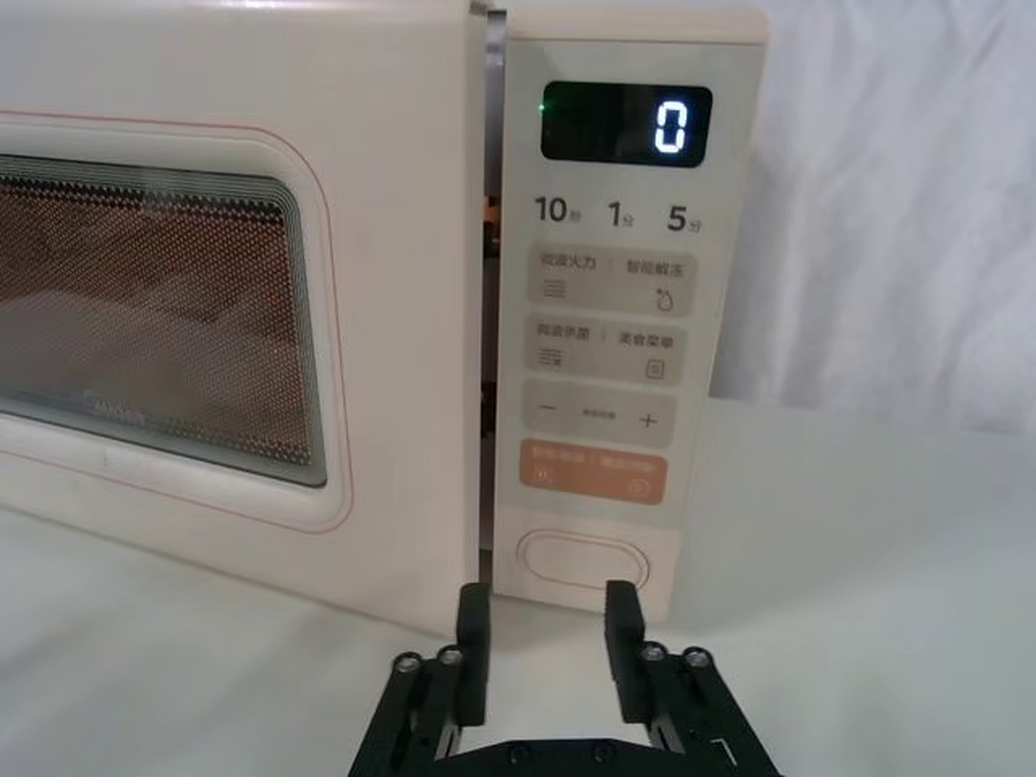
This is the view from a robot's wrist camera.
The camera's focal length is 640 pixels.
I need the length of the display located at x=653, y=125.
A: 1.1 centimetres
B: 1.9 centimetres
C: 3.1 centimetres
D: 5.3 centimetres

D

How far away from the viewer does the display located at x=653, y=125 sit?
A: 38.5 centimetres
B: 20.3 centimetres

B

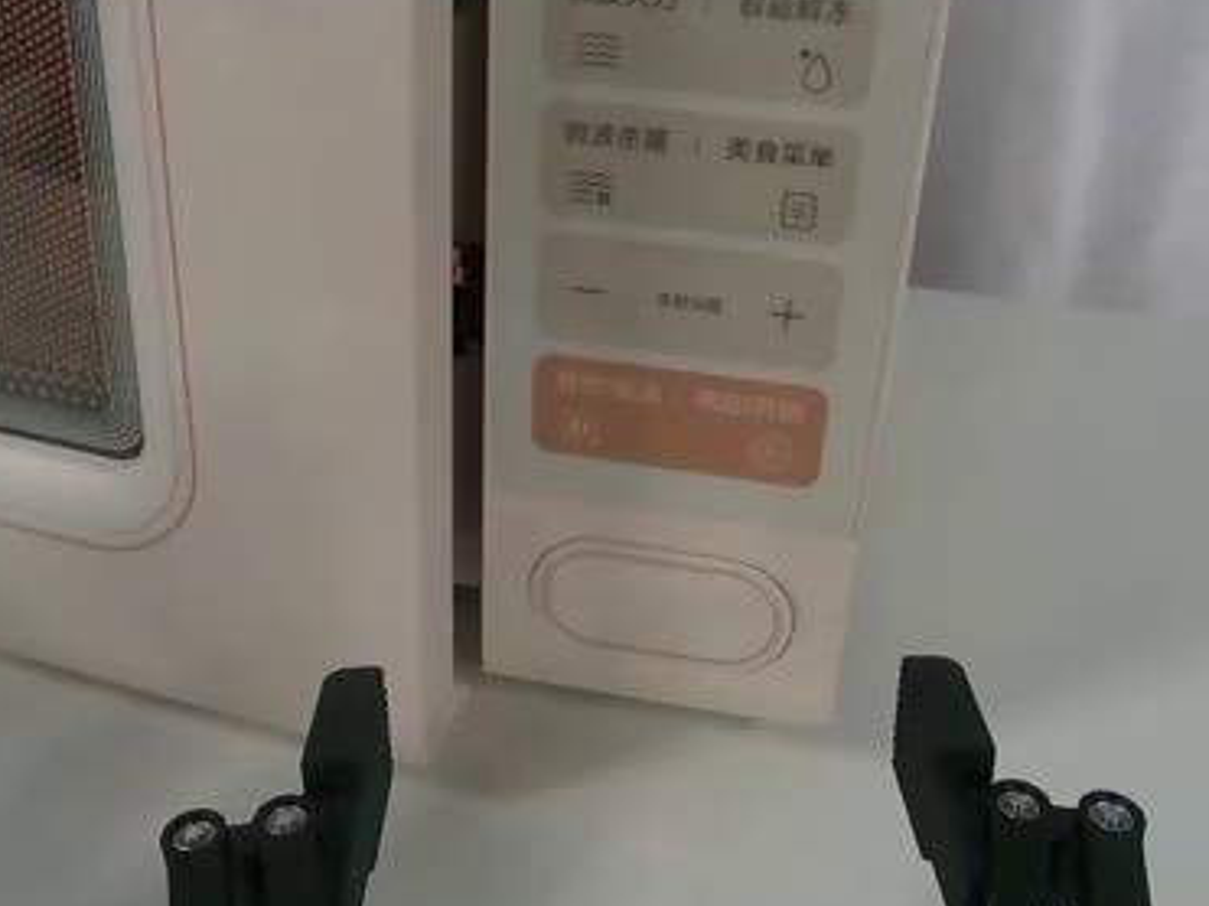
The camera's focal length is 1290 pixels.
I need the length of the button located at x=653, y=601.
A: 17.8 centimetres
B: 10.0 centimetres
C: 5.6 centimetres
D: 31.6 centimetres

C

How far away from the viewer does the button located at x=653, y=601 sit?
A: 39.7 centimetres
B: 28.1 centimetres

B

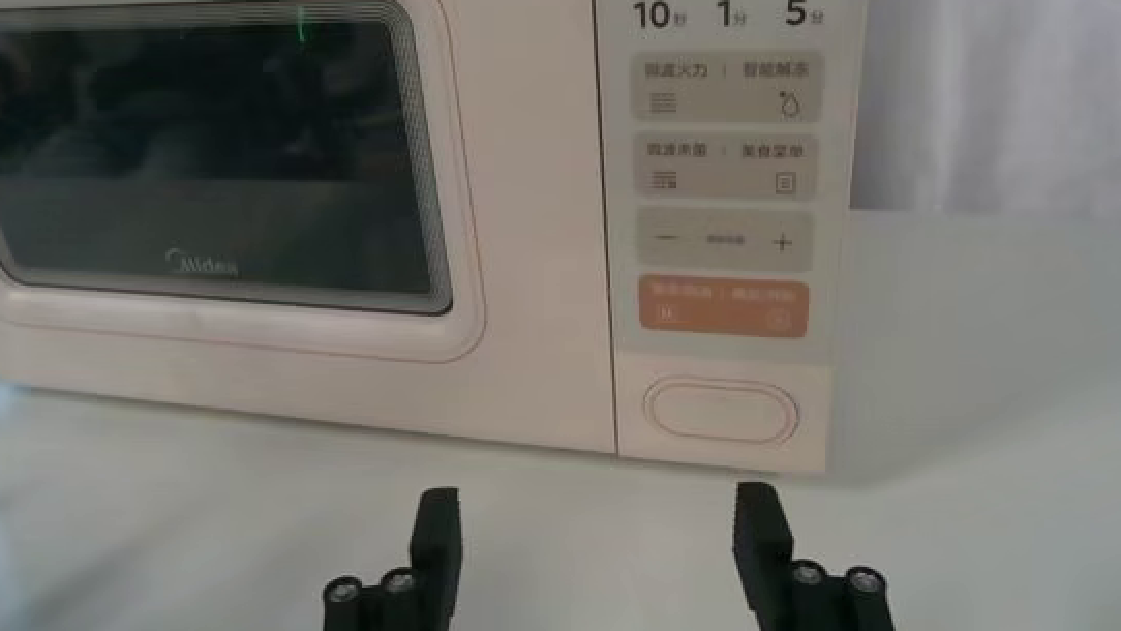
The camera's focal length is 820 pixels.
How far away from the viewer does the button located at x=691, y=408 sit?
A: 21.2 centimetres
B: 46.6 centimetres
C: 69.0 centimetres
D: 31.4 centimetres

D

